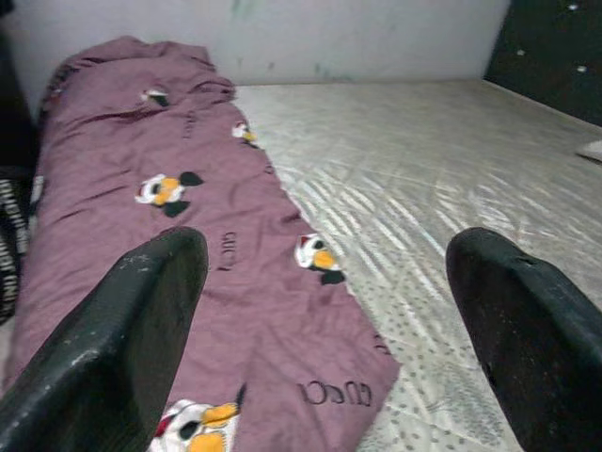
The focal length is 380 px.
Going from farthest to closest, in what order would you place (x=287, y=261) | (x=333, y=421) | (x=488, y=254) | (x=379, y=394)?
1. (x=287, y=261)
2. (x=379, y=394)
3. (x=333, y=421)
4. (x=488, y=254)

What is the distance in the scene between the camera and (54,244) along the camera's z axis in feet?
2.03

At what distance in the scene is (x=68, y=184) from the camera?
74.1 cm

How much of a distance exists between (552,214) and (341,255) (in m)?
0.53

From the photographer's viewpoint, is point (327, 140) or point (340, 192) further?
point (327, 140)

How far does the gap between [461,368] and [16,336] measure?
0.58m

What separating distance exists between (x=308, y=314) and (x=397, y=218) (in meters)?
0.34

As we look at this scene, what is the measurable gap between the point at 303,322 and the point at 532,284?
458 millimetres

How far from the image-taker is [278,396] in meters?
0.36

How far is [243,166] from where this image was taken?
2.763 ft

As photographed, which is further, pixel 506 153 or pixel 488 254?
pixel 506 153

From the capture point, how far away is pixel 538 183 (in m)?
0.96

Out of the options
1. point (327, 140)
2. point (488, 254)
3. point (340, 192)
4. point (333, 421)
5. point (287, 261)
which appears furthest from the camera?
point (327, 140)

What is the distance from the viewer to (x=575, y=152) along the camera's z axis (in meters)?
1.16

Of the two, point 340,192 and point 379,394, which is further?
point 340,192

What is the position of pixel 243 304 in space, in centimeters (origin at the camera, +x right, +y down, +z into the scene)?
(-8.3, 11.0, 53.0)

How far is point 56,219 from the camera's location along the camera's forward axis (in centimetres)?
66.7

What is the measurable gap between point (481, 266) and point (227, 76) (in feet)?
4.63

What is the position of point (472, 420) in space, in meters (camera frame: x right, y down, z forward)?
(0.199, 0.228, 0.443)

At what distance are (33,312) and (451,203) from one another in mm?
778

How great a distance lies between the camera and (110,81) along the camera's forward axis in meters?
1.03

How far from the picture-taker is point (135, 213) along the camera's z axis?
2.261ft

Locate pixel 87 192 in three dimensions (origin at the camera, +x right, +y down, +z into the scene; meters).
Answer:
(-0.411, -0.062, 0.723)
